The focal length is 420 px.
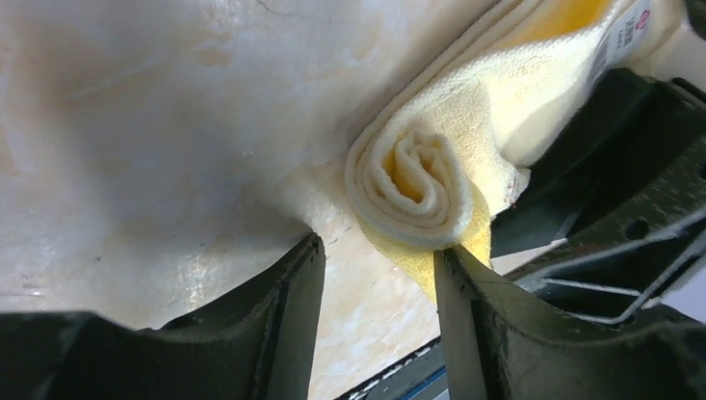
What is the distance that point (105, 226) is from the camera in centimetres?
10.0

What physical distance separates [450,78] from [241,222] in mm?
78

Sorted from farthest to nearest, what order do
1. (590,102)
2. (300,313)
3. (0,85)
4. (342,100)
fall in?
(590,102) > (342,100) > (300,313) > (0,85)

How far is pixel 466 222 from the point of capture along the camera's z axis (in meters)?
0.13

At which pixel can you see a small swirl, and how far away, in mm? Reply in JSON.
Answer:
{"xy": [414, 189], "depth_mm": 131}

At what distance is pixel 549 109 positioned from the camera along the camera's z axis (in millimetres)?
175

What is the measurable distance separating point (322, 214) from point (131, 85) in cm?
7.5

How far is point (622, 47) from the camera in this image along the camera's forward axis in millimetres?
174

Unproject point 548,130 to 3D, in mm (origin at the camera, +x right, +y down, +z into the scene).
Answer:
(91, -32, 188)

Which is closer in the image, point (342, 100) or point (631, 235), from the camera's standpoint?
point (342, 100)

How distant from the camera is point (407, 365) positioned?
1.034ft

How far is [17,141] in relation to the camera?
0.259 feet

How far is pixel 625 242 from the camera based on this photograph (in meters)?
0.16

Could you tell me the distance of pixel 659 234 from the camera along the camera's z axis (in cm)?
15.7

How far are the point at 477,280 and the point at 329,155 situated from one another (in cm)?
6.0

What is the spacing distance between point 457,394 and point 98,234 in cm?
9.3

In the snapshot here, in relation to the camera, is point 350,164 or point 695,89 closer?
point 350,164

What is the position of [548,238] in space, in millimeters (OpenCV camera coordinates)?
(108, 21, 223)
